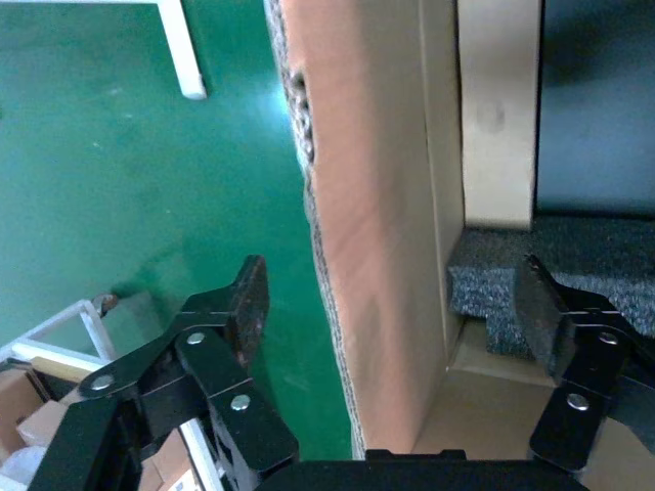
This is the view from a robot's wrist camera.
How far is the surface at x=50, y=420 from the surface at x=30, y=400? A rough figure will do.
1 foot
How far are the surface at x=604, y=205 and the surface at x=111, y=343 from each other? A rough figure will do.
7 feet
How far into the scene is the surface at x=22, y=429, counting from the camera? A rough figure will do.
4 feet
